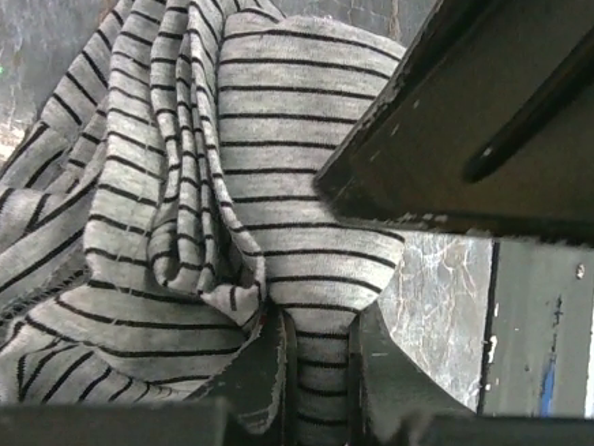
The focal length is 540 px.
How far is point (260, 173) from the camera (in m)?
0.12
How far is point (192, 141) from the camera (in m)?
0.11
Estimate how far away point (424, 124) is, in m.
0.10
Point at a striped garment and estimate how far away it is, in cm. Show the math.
Pixel: (141, 224)
Edge pixels: (15, 150), (348, 326)
Size in pixels = √((348 - 15)² + (326 - 150)²) = 377 px
True size ≈ 8.0 cm
Depth = focal length · true size / size in pixels = 540 · 8.0 / 377 = 11.5 cm
